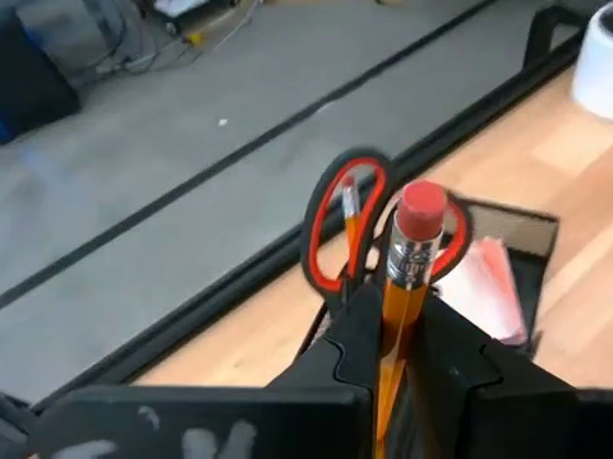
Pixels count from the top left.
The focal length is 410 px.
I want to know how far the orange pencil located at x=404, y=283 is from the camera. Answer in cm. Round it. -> 7 centimetres
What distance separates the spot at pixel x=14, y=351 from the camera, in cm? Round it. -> 145 centimetres
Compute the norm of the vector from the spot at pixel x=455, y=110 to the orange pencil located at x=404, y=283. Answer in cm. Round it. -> 186 centimetres
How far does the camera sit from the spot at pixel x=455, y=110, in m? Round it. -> 1.74 metres
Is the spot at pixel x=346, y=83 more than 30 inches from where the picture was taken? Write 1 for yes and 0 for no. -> 1
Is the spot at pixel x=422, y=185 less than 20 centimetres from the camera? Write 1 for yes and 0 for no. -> 1
